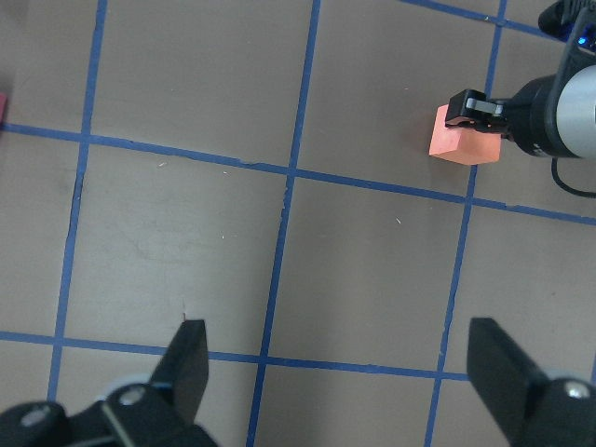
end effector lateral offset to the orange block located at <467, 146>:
16.6 cm to the right
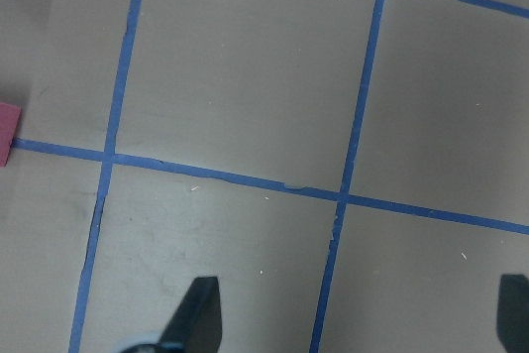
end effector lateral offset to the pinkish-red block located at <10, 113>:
30.8 cm to the left
